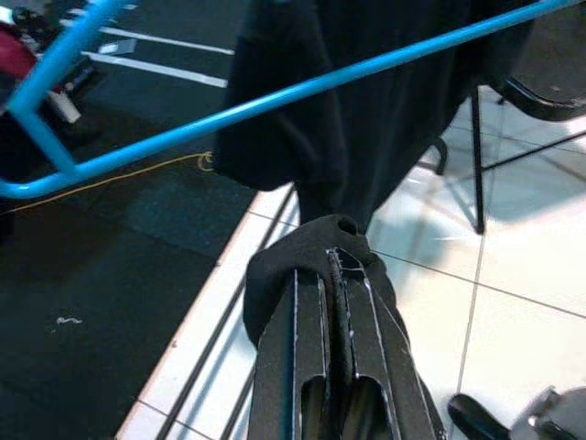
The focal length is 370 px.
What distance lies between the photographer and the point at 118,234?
1.04m

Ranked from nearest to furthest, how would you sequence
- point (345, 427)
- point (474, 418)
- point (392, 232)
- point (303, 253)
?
point (345, 427)
point (303, 253)
point (474, 418)
point (392, 232)

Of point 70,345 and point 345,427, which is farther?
point 70,345

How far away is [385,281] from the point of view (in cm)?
12.3

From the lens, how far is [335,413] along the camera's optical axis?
67mm

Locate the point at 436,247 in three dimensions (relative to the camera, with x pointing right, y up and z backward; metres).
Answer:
(0.392, -0.077, -1.029)

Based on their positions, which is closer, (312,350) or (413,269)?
(312,350)

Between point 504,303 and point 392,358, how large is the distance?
1021mm

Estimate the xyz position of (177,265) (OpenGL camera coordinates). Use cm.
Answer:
(-31.0, -11.9, -97.7)

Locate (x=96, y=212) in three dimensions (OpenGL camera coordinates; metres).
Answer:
(-0.582, 0.024, -1.086)

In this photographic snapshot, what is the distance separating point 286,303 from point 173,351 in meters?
0.88

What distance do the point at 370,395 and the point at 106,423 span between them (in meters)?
0.92

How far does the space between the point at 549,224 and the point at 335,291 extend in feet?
3.98

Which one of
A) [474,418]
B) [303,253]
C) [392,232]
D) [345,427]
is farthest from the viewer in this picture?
[392,232]

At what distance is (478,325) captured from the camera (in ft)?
2.97

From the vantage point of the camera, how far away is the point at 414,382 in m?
0.07

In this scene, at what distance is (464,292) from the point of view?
95.4 centimetres

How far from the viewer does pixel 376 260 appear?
12.5 cm

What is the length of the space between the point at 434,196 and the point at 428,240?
0.17 metres

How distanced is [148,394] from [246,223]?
48.1 cm

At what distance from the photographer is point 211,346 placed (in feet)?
2.86

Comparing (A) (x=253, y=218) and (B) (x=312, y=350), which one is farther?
(A) (x=253, y=218)

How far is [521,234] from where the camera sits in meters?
1.04
